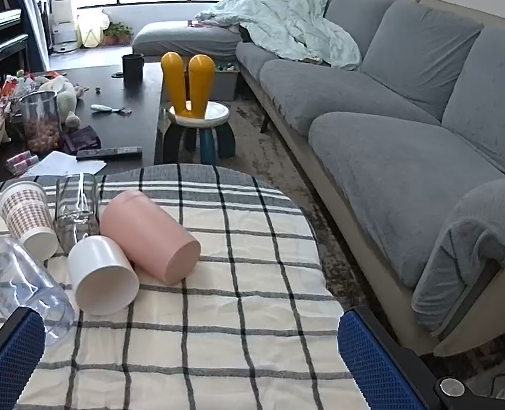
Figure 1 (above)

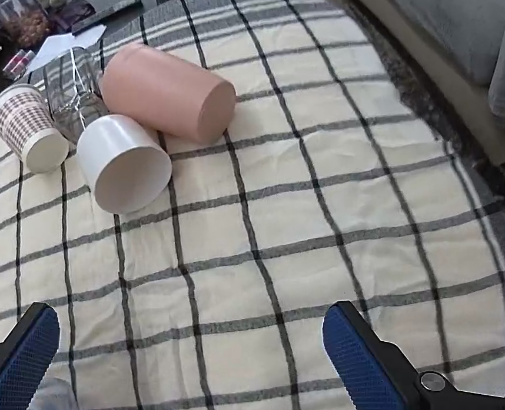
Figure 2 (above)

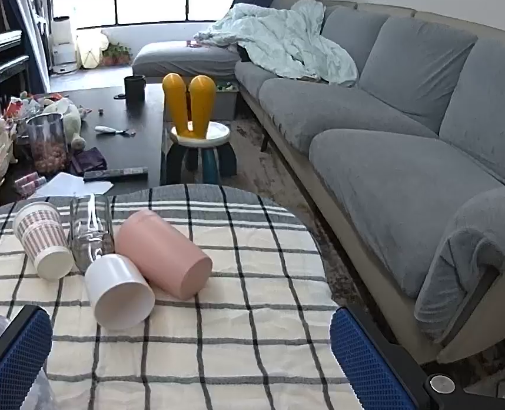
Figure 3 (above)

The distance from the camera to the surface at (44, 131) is 769 mm.
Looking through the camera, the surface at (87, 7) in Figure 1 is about 3836 mm away.
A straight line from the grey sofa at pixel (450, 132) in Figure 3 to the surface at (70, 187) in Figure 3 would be 1324 mm long.
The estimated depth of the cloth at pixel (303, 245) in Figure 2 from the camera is 261 mm.
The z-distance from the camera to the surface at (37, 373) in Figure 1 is 269 mm.
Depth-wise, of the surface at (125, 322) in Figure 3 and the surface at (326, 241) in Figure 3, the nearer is the surface at (125, 322) in Figure 3.
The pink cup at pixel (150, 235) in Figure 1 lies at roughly 369 mm from the camera.
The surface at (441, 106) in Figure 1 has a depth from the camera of 1349 mm.
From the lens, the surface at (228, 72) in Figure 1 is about 2271 mm away.
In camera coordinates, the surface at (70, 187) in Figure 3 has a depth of 749 mm.
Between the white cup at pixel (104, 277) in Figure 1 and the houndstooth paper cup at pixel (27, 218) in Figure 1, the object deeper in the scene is the houndstooth paper cup.
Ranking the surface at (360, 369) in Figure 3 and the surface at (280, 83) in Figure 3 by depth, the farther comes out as the surface at (280, 83) in Figure 3.
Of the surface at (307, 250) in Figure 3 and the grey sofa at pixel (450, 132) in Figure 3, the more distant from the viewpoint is the grey sofa at pixel (450, 132) in Figure 3.
